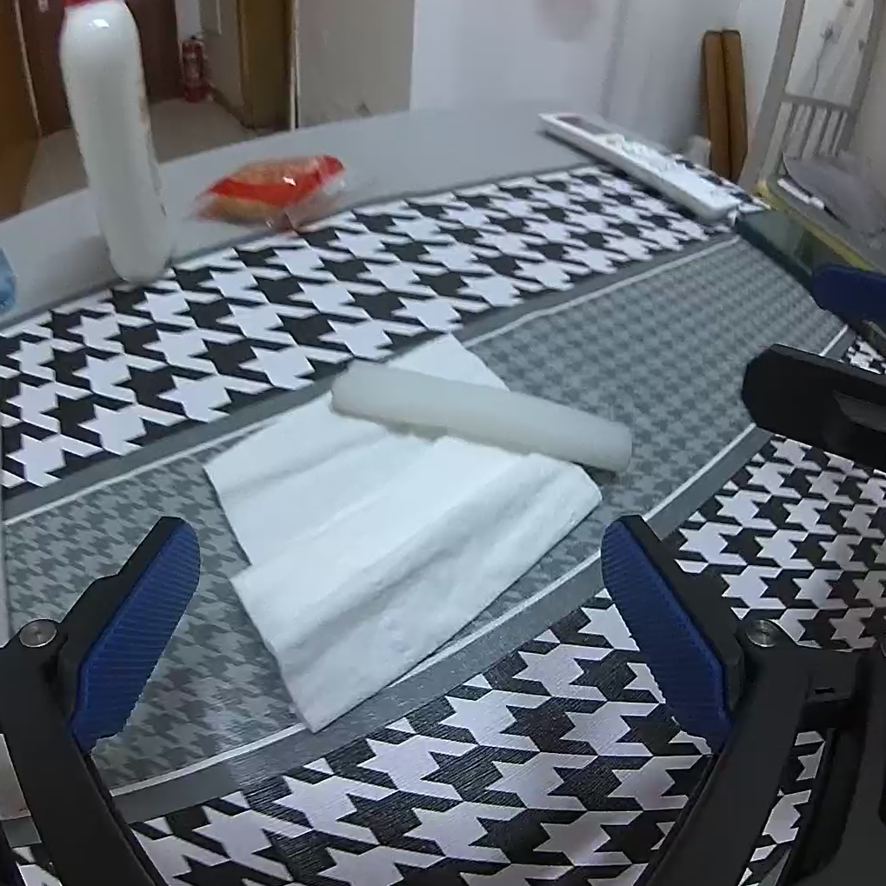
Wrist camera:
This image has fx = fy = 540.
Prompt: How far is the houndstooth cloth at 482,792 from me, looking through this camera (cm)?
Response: Its depth is about 10.5 cm.

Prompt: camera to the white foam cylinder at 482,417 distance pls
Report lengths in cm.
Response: The camera is 18.4 cm from the white foam cylinder at 482,417.

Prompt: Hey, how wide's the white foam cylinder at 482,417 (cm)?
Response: It's about 2.1 cm across.

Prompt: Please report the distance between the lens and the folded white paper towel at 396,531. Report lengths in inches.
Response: Roughly 5.8 in from the viewpoint.

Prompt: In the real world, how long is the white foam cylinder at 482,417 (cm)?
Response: Around 10.9 cm, longest side.

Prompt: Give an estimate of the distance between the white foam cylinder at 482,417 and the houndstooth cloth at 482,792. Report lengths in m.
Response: About 0.121 m apart.

